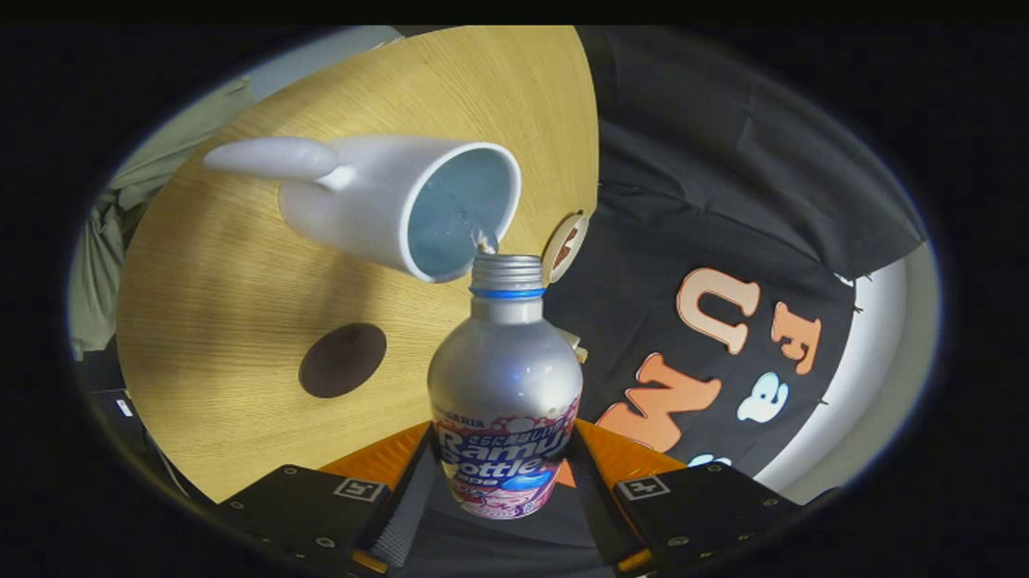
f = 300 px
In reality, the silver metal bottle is 6 centimetres wide.
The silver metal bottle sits 10 centimetres from the camera.
